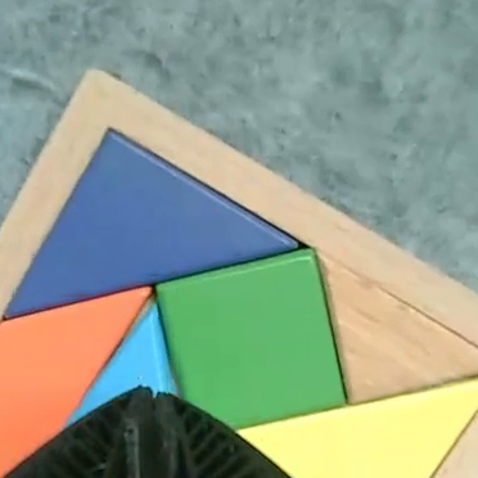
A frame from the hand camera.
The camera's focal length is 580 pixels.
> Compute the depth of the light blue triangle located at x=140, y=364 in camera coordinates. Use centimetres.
13.2 cm
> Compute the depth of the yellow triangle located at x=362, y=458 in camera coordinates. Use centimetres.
13.1 cm
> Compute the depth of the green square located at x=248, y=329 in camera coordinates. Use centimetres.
12.9 cm
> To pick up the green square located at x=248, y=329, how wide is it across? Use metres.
0.036 m
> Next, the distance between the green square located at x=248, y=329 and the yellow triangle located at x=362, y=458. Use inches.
1.5 in
